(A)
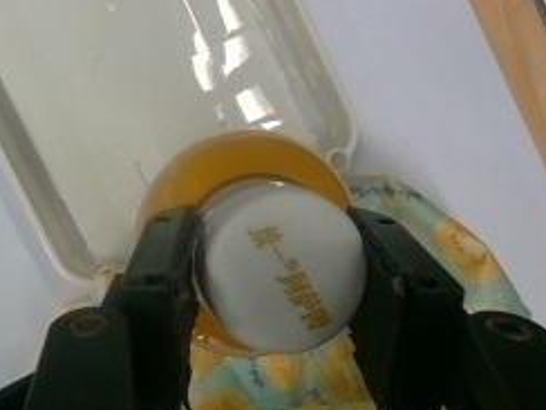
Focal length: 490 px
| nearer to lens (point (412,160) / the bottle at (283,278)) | The bottle at (283,278). |
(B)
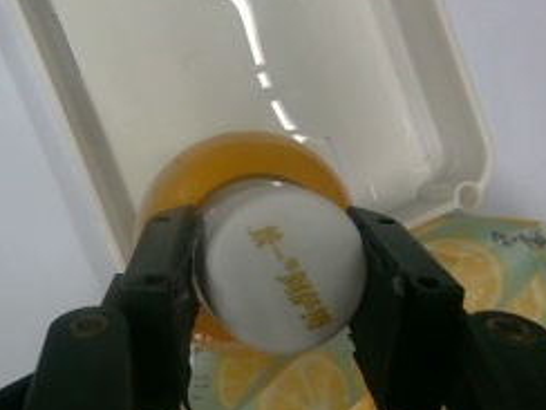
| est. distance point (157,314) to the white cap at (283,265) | 1.1 inches. |
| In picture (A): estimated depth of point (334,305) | 3.7 inches. |
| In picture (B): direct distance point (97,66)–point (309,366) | 7.4 inches. |
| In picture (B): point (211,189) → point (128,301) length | 2.3 inches. |
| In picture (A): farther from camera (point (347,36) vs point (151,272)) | Point (347,36). |
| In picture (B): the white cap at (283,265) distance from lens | 3.6 inches. |
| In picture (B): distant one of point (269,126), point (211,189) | Point (269,126). |
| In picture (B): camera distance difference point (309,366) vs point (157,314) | 5.1 inches. |
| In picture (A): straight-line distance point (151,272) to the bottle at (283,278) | 1.0 inches. |
